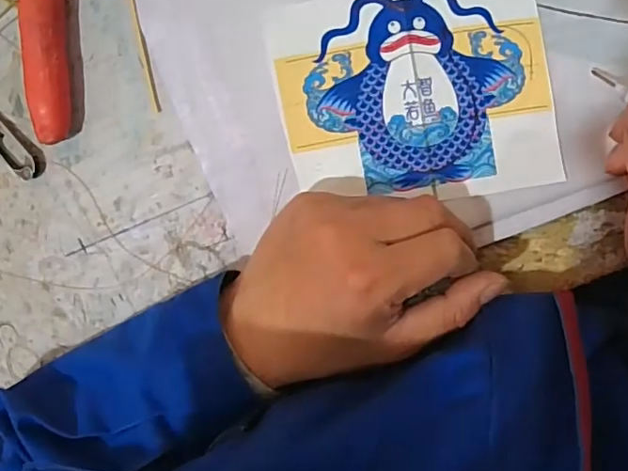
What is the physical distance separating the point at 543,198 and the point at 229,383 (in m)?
0.20

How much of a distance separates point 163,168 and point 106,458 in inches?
6.47

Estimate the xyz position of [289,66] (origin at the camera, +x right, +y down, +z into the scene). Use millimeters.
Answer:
(-14, -90, 304)

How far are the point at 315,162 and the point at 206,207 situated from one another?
6.8 centimetres

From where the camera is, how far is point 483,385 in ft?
0.79

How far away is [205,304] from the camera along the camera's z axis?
11.88 inches

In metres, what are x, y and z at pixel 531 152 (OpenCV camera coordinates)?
(0.119, -0.046, 0.305)

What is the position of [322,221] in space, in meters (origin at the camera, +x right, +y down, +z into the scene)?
(0.004, -0.006, 0.271)

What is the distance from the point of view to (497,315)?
0.942ft

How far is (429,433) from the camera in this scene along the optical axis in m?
0.22

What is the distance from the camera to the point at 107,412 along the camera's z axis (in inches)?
11.75

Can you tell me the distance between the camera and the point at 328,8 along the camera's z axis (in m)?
0.29

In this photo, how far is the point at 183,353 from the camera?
0.29 metres

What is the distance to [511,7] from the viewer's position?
285 millimetres

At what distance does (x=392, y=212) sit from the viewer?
27.4 centimetres
